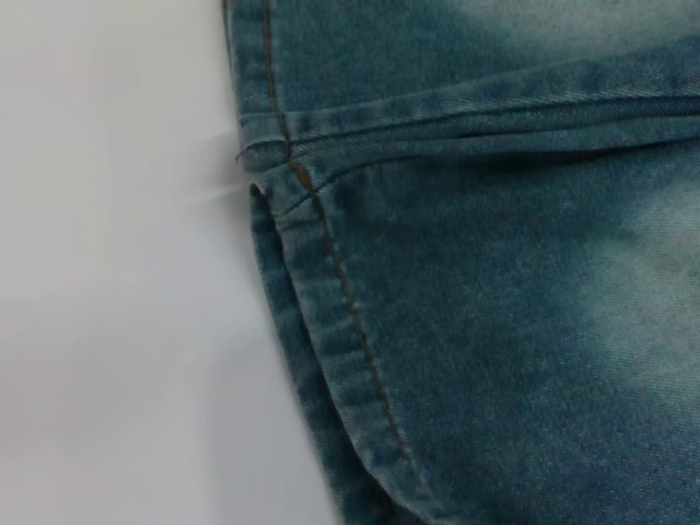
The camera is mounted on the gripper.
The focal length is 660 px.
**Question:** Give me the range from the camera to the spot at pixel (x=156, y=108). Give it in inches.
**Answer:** 9.9 inches from the camera.

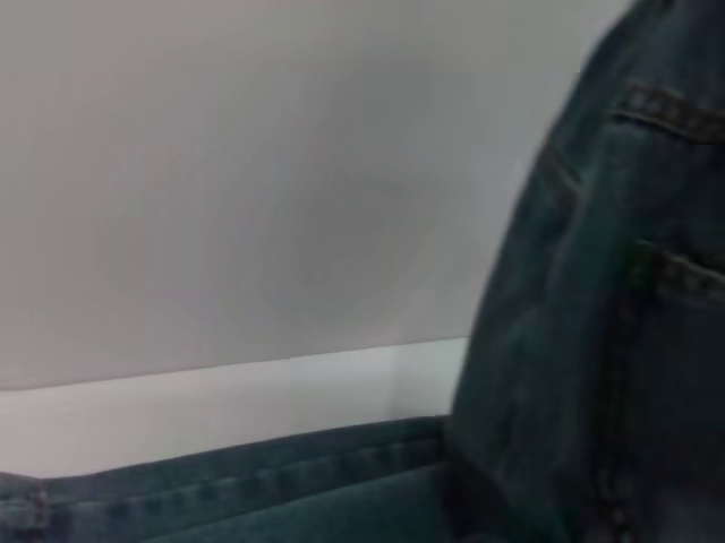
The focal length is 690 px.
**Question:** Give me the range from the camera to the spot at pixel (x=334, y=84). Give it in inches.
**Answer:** 12.0 inches from the camera.

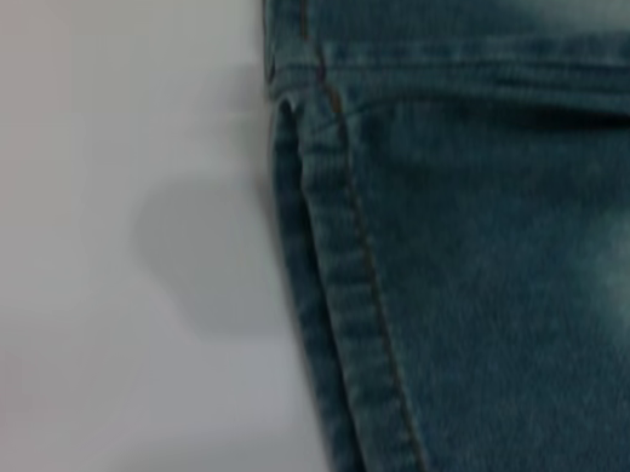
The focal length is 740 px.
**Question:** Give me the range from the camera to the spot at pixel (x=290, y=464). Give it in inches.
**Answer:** 8.7 inches from the camera.

